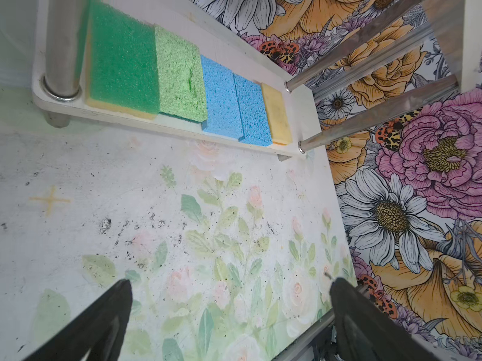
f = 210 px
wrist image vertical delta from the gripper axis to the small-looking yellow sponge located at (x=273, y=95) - up 35 mm
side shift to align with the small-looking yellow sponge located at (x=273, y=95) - right 91 mm
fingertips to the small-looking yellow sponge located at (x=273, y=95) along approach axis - 394 mm
